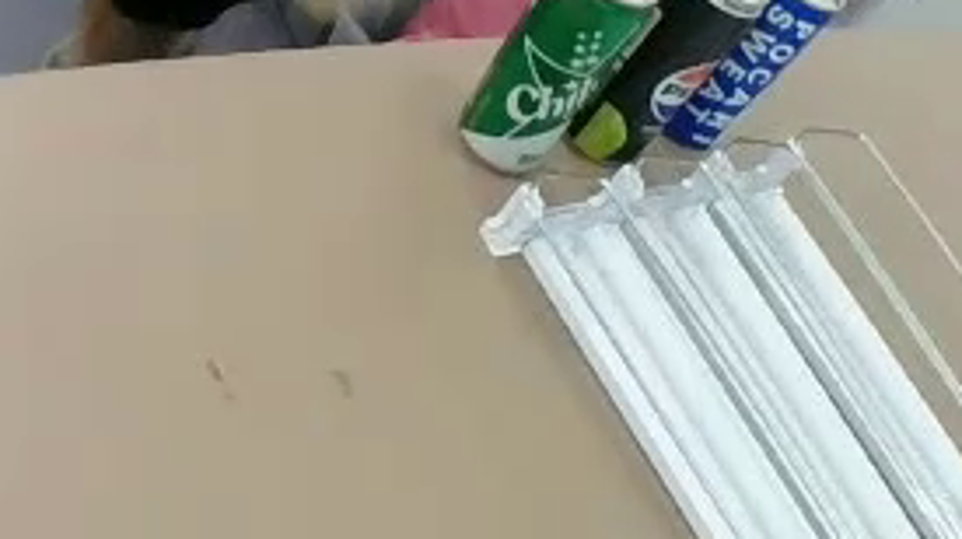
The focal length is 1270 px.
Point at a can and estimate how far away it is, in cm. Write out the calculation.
Location: (585, 22)
Edge pixels: (517, 26), (600, 79)
Span in the image = sqrt((600 - 517)**2 + (79 - 26)**2) = 98 px
Real span ~ 4.7 cm
Distance from the camera = focal length * real span / span in the image = 1270 * 4.7 / 98 = 60.9 cm
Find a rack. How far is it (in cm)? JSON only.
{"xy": [820, 442], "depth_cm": 67.2}
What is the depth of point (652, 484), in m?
0.597
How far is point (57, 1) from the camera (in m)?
1.677
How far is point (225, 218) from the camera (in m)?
0.536
